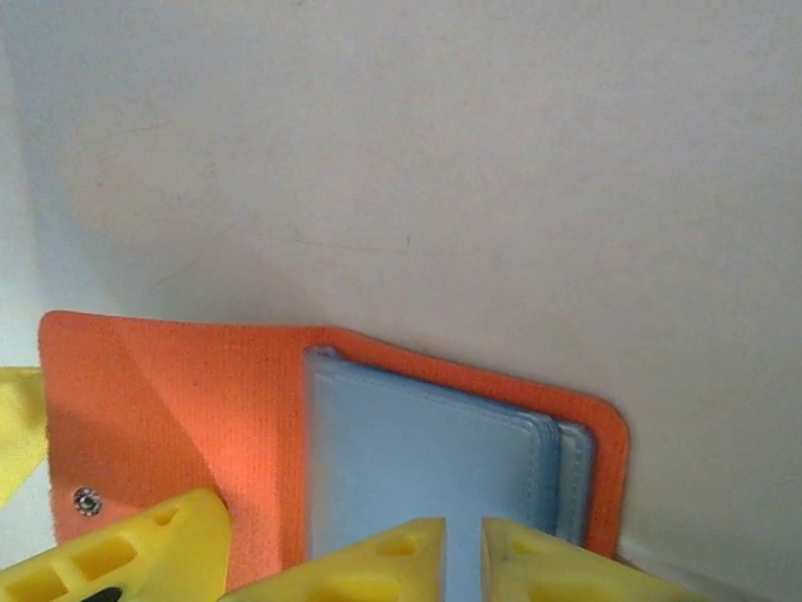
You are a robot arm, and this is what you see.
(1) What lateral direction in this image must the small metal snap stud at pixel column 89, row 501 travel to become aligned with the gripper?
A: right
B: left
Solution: A: right
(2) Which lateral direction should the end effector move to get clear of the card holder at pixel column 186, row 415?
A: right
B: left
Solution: A: right
